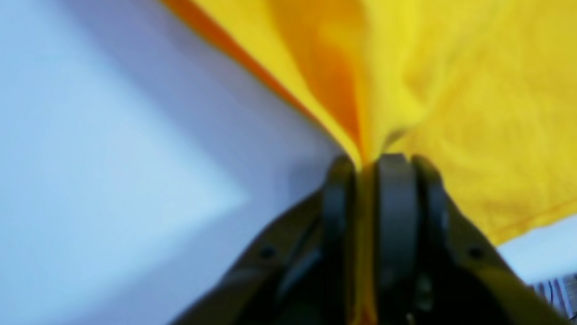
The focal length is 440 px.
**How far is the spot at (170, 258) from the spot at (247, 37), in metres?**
0.063 metres

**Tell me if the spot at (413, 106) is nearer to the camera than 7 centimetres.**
no

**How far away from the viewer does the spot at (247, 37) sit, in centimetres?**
11.7 centimetres

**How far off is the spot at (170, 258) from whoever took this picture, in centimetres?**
12.9 centimetres

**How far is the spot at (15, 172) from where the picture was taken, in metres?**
0.138 metres

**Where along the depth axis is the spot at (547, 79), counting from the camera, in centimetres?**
11.3 centimetres

